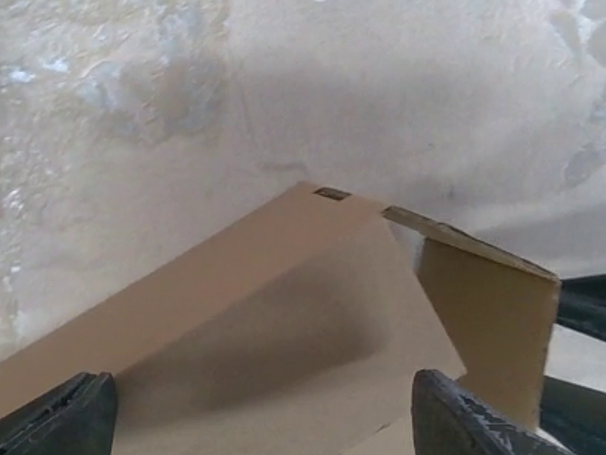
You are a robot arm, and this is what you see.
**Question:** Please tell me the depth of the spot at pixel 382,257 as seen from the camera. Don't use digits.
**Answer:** Sixteen centimetres

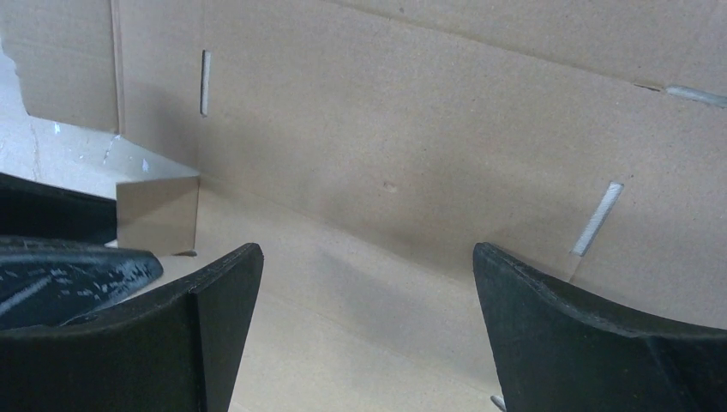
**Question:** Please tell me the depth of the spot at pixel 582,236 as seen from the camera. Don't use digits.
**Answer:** Fourteen centimetres

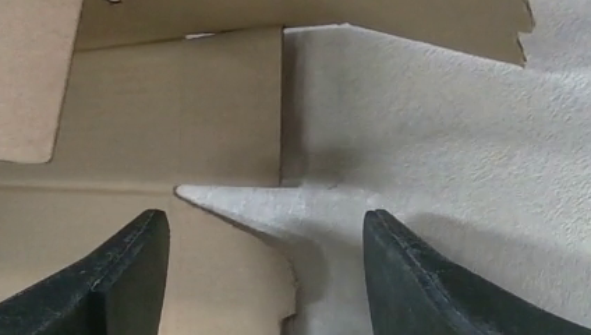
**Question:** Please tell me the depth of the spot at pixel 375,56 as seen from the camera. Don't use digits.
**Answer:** Sixteen centimetres

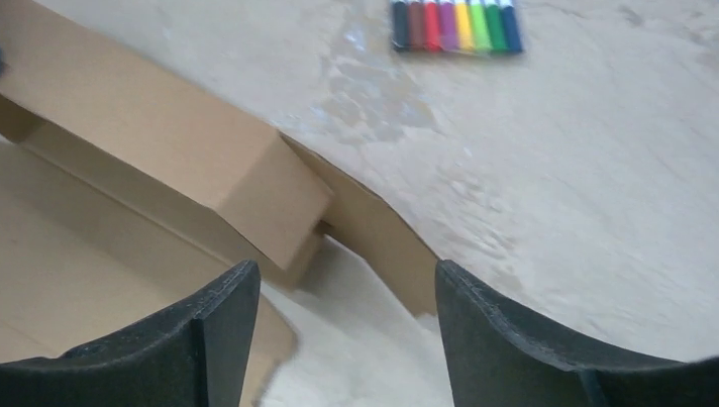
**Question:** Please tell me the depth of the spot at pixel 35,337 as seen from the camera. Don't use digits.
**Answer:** Twenty-four centimetres

